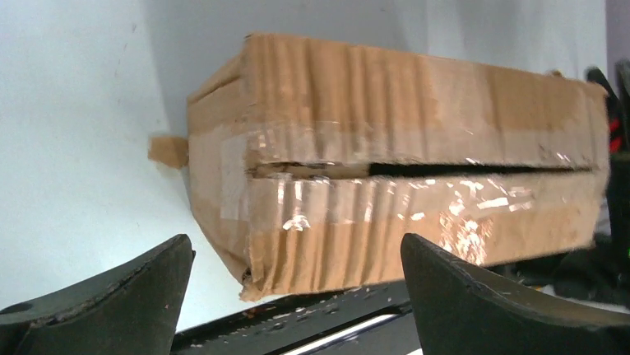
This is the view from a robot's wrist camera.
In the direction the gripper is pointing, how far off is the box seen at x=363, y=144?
6.5cm
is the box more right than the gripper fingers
Yes
